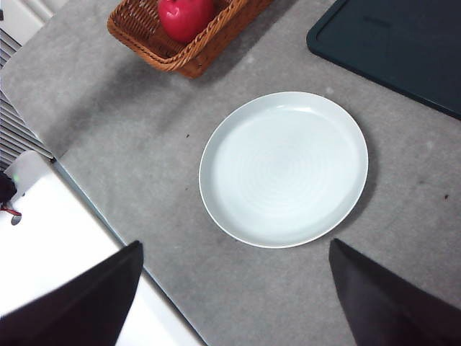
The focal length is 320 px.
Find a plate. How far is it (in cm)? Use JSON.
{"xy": [284, 163], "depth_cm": 36.7}
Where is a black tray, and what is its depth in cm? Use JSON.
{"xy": [402, 43], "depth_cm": 37.6}
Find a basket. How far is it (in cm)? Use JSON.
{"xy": [133, 21], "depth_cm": 51.8}
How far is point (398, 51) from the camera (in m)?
0.373
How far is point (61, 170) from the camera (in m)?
0.501
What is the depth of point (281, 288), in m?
0.319
